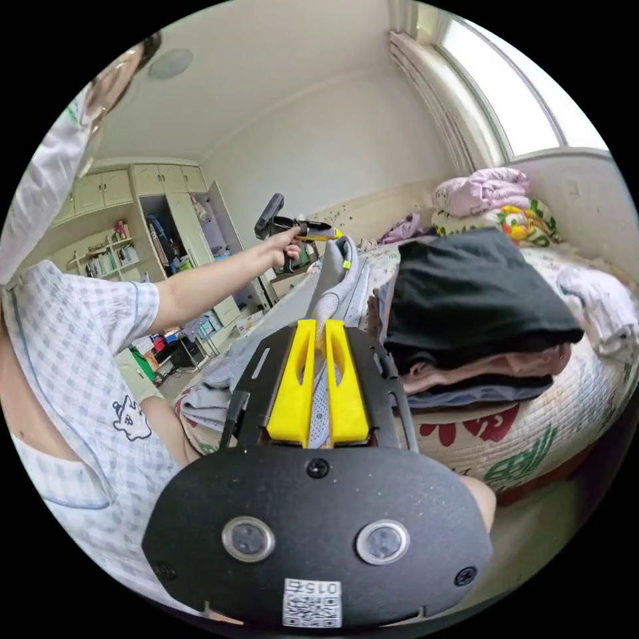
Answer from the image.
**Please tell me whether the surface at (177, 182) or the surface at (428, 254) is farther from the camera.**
the surface at (177, 182)

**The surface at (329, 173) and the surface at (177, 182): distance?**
roughly 7.3 feet

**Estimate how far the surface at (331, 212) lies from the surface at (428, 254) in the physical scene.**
roughly 7.5 feet

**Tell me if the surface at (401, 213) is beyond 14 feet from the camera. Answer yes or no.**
no

